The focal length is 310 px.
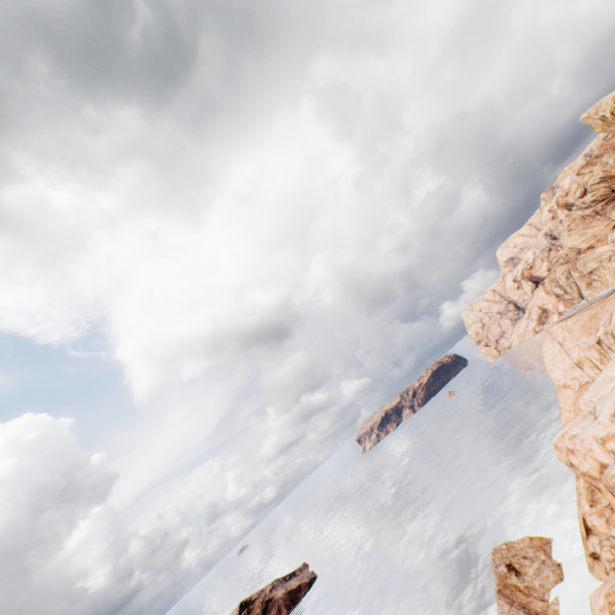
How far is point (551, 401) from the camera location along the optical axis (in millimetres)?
71000

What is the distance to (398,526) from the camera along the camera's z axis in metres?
76.7

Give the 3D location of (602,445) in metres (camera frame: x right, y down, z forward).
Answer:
(12.39, 5.78, 12.89)

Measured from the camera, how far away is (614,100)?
253 feet

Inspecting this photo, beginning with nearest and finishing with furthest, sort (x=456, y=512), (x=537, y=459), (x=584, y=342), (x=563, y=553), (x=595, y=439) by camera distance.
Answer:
1. (x=595, y=439)
2. (x=584, y=342)
3. (x=563, y=553)
4. (x=537, y=459)
5. (x=456, y=512)

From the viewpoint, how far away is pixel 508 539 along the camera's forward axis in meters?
44.6

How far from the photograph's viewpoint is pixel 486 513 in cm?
5375

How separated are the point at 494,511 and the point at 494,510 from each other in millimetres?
257

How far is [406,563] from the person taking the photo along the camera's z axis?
59594mm

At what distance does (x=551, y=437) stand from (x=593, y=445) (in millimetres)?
59312

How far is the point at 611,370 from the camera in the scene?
2077 centimetres

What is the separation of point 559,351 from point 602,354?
10.1 m

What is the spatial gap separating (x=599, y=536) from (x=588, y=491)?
4.14 meters

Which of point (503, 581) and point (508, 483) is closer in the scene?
point (503, 581)

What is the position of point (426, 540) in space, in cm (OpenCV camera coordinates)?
(2365, 4644, 6128)

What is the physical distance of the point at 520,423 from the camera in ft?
241

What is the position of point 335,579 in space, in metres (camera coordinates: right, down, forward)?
(7.18, 69.05, 77.94)

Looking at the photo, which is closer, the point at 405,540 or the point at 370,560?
the point at 405,540

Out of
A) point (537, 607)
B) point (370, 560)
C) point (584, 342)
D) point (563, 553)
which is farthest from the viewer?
point (370, 560)

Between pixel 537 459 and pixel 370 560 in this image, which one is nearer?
pixel 537 459

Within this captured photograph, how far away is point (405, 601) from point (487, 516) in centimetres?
1936

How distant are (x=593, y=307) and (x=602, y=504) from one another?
21.1m

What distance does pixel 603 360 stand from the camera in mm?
26219
